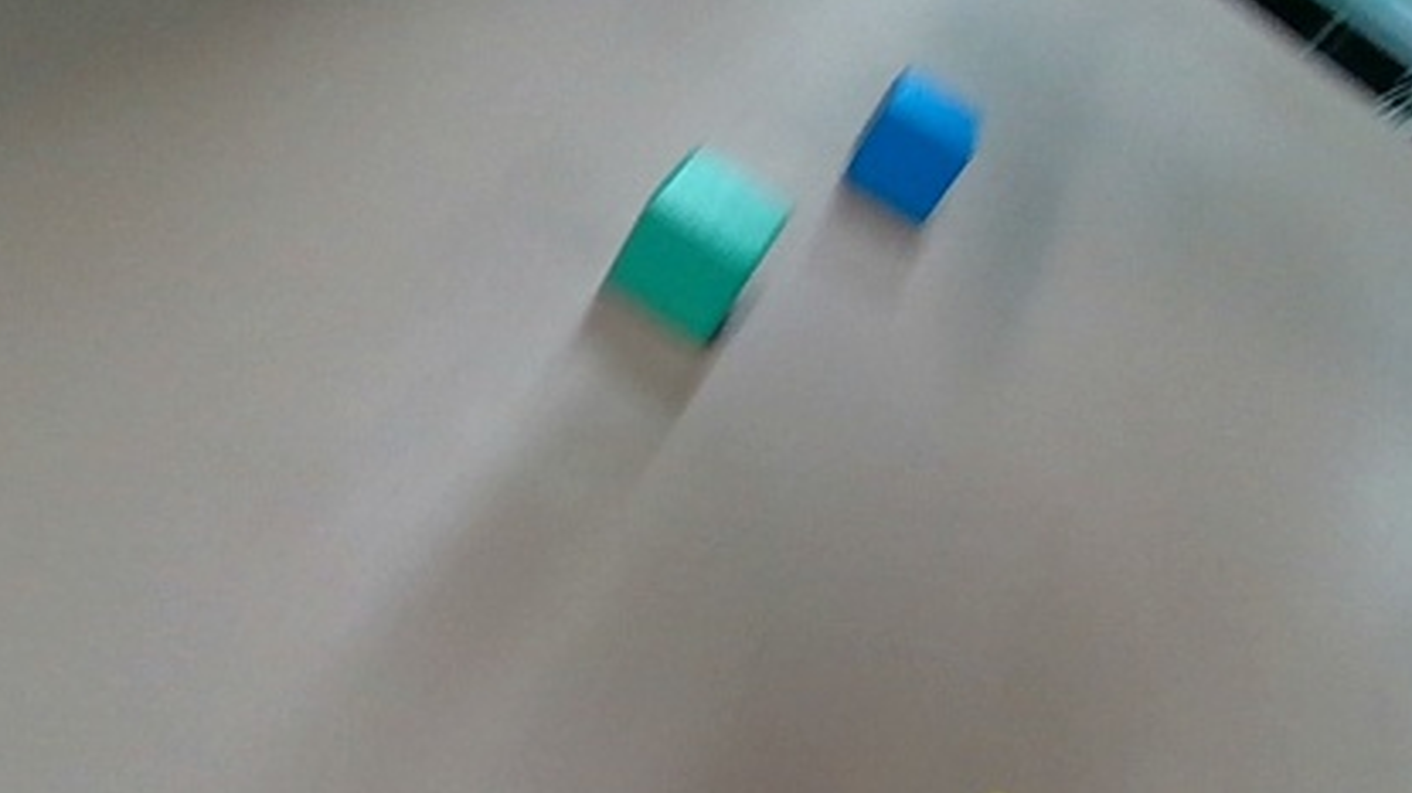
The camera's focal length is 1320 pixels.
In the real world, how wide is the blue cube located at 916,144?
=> 51 millimetres
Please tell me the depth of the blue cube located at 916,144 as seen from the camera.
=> 673 millimetres
